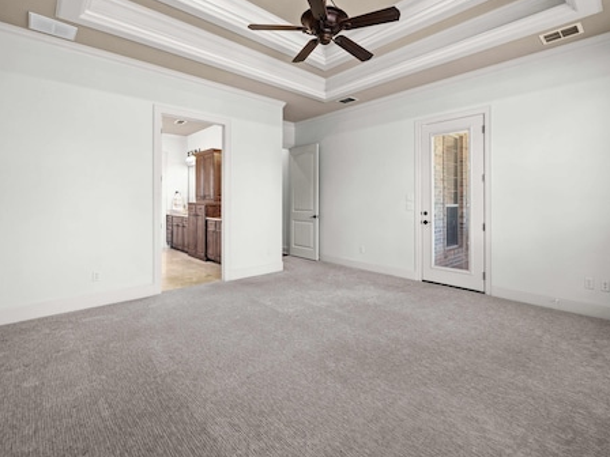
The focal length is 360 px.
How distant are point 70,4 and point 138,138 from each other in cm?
148

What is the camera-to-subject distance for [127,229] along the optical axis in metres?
4.29

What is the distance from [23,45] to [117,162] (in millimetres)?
1322

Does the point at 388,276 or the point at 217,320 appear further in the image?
the point at 388,276

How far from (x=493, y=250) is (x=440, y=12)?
107 inches

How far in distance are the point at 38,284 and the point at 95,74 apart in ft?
7.45

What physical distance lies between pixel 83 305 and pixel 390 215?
13.3ft

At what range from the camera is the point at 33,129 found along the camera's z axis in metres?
3.63

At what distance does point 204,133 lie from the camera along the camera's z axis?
8.10 metres

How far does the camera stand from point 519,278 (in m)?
4.04

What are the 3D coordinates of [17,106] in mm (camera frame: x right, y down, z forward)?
(-2727, -1167, 3538)

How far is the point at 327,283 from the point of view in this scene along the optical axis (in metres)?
5.00

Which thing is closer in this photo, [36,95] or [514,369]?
[514,369]

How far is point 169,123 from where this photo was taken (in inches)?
300

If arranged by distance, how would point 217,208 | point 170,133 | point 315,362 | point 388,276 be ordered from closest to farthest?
point 315,362
point 388,276
point 217,208
point 170,133

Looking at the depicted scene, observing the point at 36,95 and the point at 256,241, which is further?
the point at 256,241

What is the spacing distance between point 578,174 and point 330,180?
12.3 feet

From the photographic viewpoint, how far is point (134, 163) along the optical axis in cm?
428

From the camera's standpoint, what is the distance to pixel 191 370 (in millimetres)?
2550

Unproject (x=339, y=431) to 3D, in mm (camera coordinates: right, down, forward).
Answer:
(183, 1031, 1857)

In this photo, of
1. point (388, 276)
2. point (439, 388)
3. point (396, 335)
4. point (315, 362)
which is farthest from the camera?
point (388, 276)

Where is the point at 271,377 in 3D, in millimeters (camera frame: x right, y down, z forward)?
(-213, 983, 2433)

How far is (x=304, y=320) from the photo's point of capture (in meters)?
3.53
